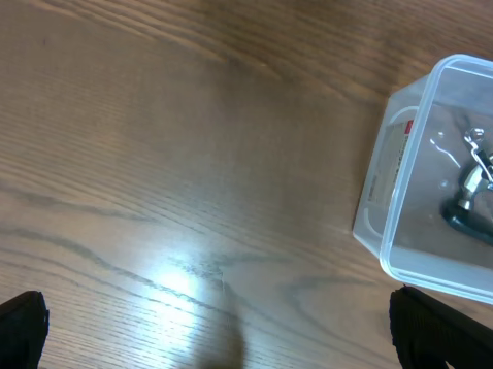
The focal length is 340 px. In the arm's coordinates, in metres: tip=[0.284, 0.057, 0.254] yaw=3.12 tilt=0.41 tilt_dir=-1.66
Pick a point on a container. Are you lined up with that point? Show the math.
Container: at (478, 93)
Going straight down, the gripper lands at: (221, 205)
Error right in the image ~ 0.244 m
Error up in the image ~ 0.113 m
Image right, in the arm's axes = (cos(yaw), sin(yaw)) = (cos(3.12), sin(3.12)) = (-1.000, 0.022)
Image up, in the arm's axes = (-sin(yaw), cos(yaw)) = (-0.022, -1.000)
Move = error right * image right + error up * image up = 0.244 * (-1.000, 0.022) + 0.113 * (-0.022, -1.000) = (-0.246, -0.108) m
Target = tip + move = (0.284, 0.057) + (-0.246, -0.108) = (0.038, -0.051) m
Length of the move = sqrt((-0.246)**2 + (-0.108)**2) = 0.269 m
Lined up (within 0.02 m)? 0.269 >= 0.02, so no
